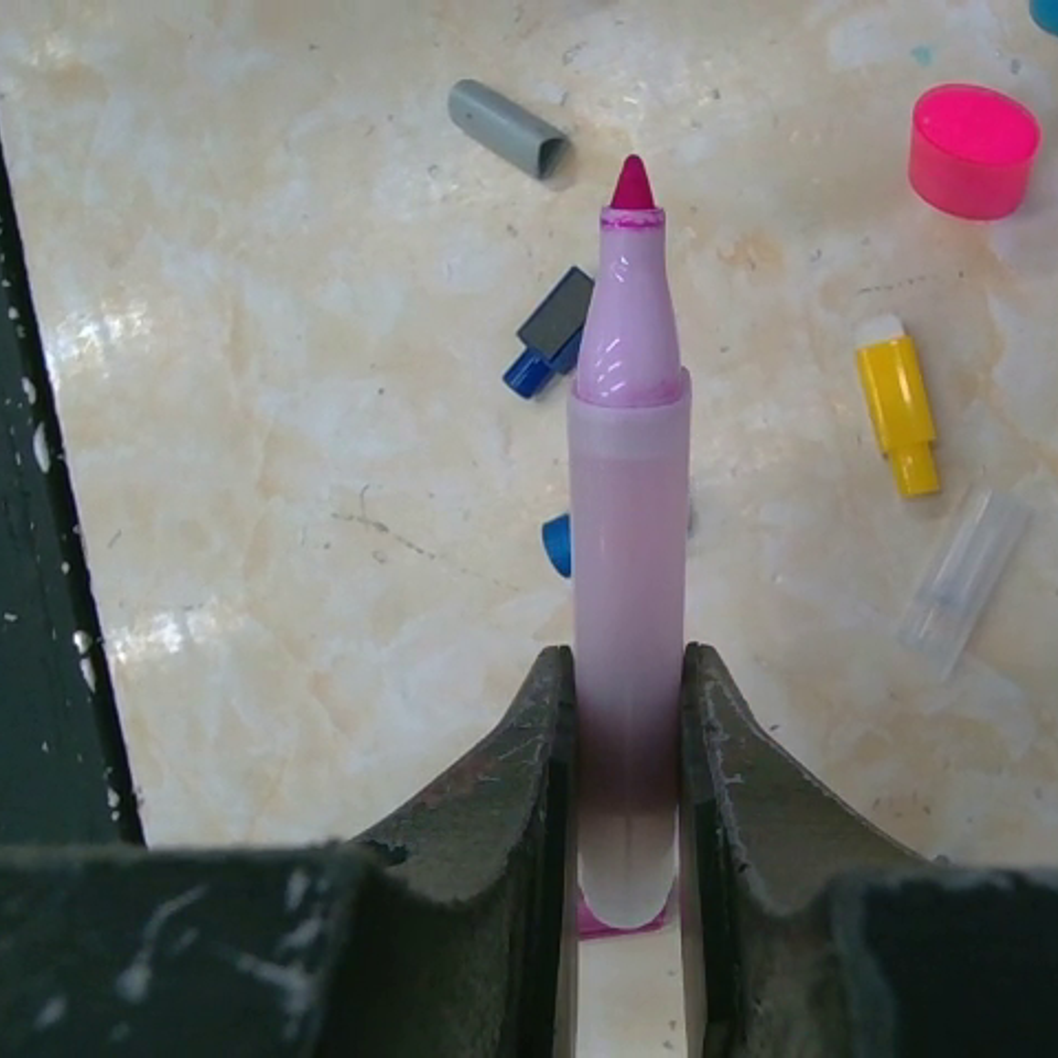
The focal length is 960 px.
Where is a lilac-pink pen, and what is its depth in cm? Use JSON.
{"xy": [627, 408], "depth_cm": 10.5}
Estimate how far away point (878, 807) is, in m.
0.221
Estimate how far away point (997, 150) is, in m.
0.188
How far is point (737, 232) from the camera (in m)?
0.231
